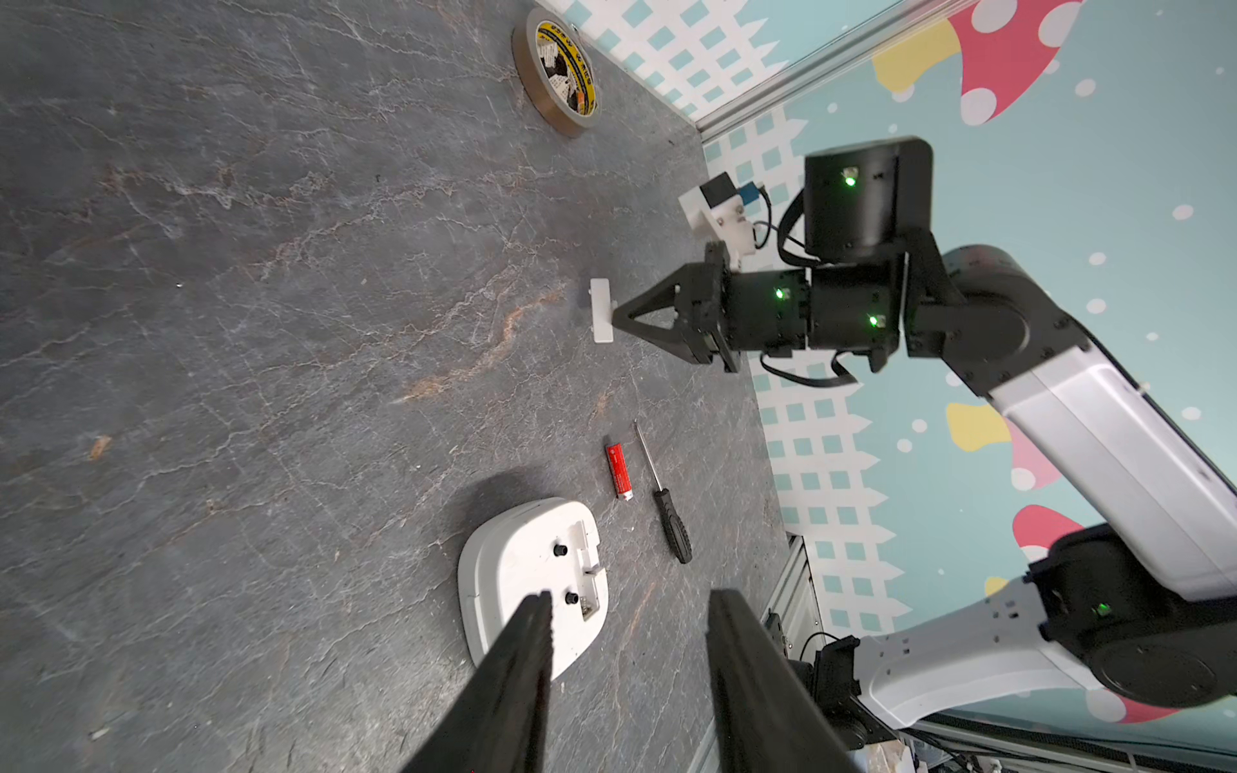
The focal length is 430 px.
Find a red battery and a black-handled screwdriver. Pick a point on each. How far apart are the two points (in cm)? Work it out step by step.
Red battery: at (619, 471), depth ≈ 38.4 cm
Black-handled screwdriver: at (665, 505), depth ≈ 43.1 cm
Offset across the image ≈ 6.2 cm
Depth offset = 43.1 - 38.4 = 4.7 cm
Total distance = sqrt(offset across the image^2 + depth offset^2) = sqrt(6.2^2 + 4.7^2) = 7.8 cm
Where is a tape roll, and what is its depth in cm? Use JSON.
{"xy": [556, 69], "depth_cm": 40.9}
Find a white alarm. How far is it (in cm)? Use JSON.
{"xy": [515, 576], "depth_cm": 24.3}
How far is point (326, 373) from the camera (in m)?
0.219
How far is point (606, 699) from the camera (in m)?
0.335
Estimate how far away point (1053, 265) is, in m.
0.578
